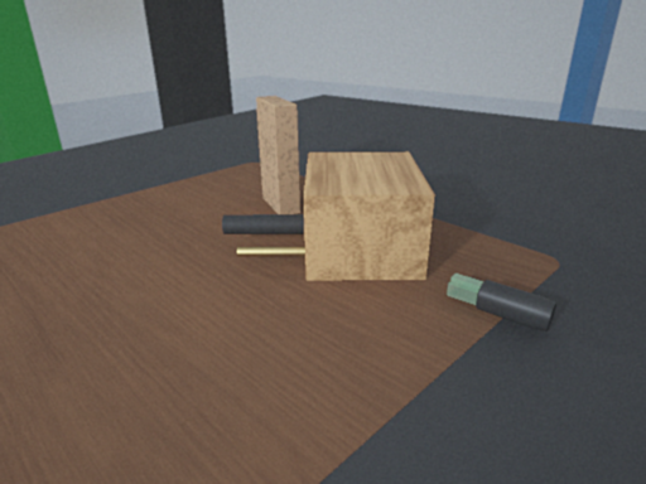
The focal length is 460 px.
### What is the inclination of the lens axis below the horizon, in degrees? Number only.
26

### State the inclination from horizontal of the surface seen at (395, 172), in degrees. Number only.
0

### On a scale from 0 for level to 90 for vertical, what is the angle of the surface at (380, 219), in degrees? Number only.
90

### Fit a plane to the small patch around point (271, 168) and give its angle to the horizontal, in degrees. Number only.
90

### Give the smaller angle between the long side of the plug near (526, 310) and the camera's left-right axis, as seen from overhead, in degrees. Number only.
37

